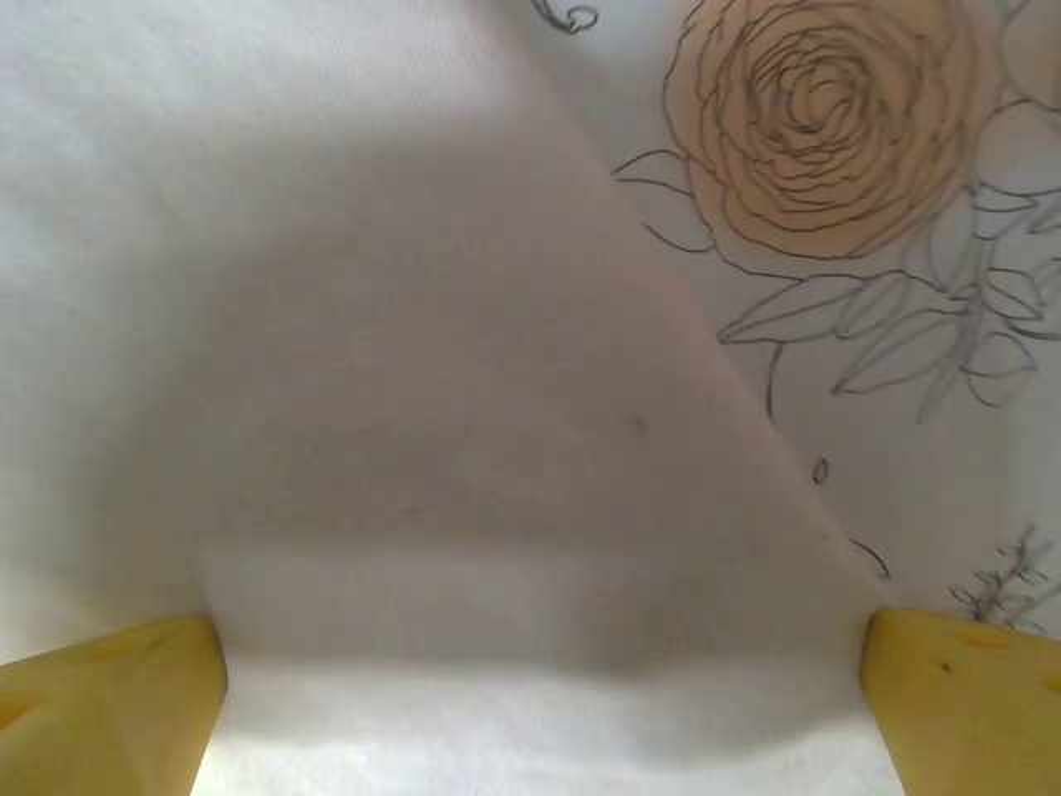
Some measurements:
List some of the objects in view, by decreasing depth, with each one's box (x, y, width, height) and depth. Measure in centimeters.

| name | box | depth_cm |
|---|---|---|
| white cloth | [506, 0, 555, 637] | 8.4 |
| white cloth | [0, 0, 900, 796] | 8.4 |

